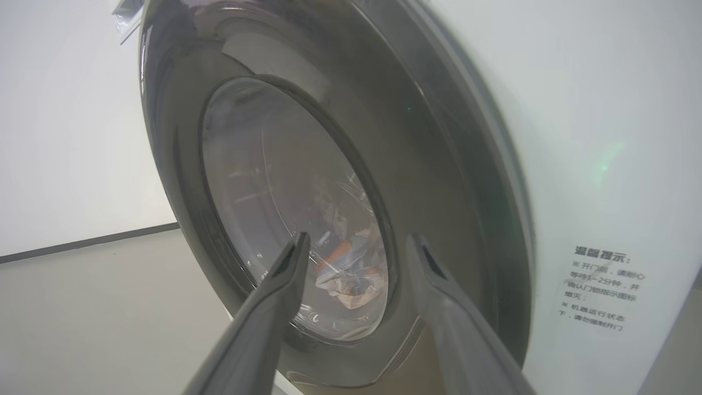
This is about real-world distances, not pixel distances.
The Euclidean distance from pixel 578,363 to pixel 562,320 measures 1.1 inches.
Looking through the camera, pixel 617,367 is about 4.9 inches away.
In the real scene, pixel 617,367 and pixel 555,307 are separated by 1.5 inches, point to point.
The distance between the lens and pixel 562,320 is 5.4 inches.
